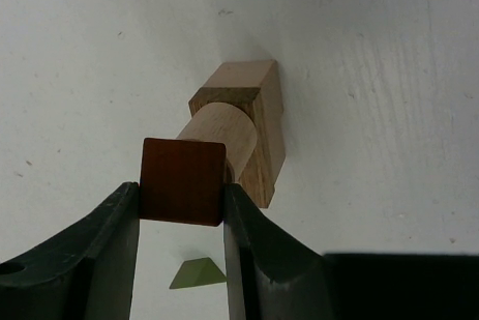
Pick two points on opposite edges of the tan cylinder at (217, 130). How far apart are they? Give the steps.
Physical size ≈ 2.9 cm
Edges: (195, 114), (251, 156)
Apparent size = √((251 - 195)² + (156 - 114)²) = 70 px
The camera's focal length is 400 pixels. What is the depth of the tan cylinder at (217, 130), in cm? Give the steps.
Distance = focal length · physical size / apparent size = 400 · 2.9 / 70 = 16.6 cm
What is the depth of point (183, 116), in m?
0.242
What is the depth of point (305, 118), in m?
0.210
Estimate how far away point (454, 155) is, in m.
0.190
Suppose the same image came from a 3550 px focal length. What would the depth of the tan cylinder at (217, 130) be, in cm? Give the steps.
Distance = focal length · physical size / apparent size = 3550 · 2.9 / 70 = 147.1 cm
